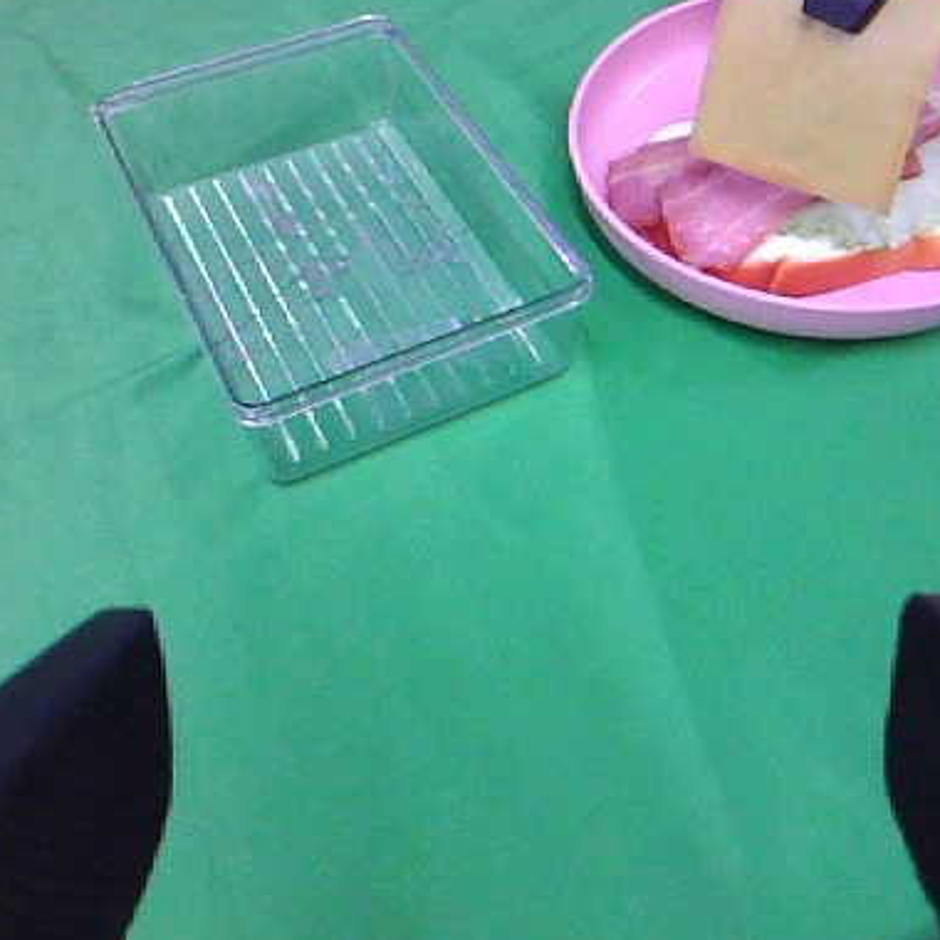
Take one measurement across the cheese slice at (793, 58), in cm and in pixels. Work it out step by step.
True size ~ 7.9 cm
Edges: (715, 34), (923, 98)
Size in pixels = sqrt((923 - 715)**2 + (98 - 34)**2) = 218 px
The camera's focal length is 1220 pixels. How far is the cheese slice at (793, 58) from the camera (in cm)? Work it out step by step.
Distance = focal length * true size / size in pixels = 1220 * 7.9 / 218 = 44.2 cm
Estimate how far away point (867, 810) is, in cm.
35.8
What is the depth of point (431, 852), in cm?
35.1
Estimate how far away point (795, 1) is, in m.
0.44
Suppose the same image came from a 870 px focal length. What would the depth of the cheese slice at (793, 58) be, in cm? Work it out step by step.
Distance = focal length * true size / size in pixels = 870 * 7.9 / 218 = 31.5 cm
